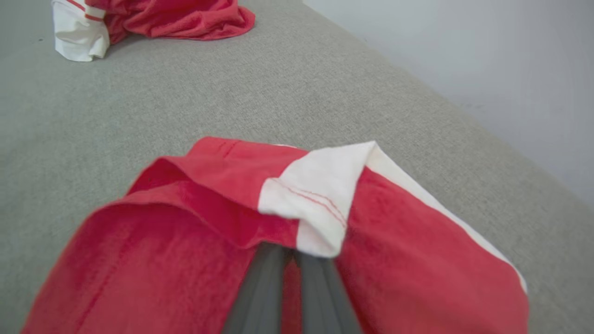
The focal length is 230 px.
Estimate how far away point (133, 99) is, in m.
0.189
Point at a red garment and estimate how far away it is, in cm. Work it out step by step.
Pixel: (205, 20)
Edge pixels: (105, 22), (254, 22)
Apparent size = 254 - 105 = 149 px
Physical size: about 15.2 cm
Distance = focal length * physical size / apparent size = 230 * 15.2 / 149 = 23.5 cm
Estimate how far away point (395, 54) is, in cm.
48.4
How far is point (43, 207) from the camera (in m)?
0.141
